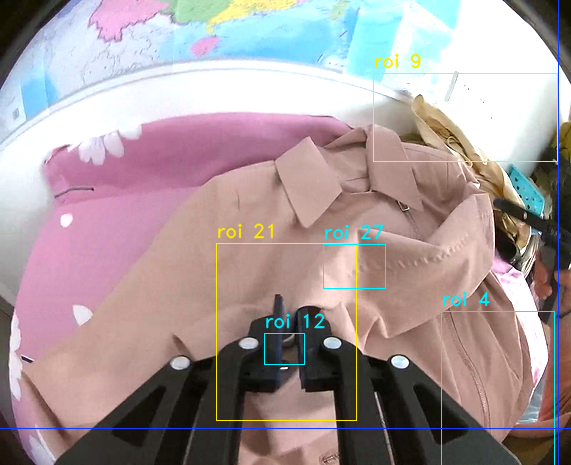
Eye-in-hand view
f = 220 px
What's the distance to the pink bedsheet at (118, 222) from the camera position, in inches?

About 8.6 in from the camera.

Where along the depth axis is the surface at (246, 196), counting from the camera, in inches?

It's about 9.1 in away.

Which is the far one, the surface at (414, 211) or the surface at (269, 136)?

The surface at (269, 136) lies farther out.

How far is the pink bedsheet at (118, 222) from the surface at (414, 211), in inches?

~14.5 in

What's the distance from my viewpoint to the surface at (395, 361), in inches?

2.6 in or so.

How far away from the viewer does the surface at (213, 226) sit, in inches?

Around 8.2 in.

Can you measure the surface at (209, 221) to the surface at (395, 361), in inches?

Around 7.8 in.

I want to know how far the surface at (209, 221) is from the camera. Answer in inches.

Depth: 8.3 in.

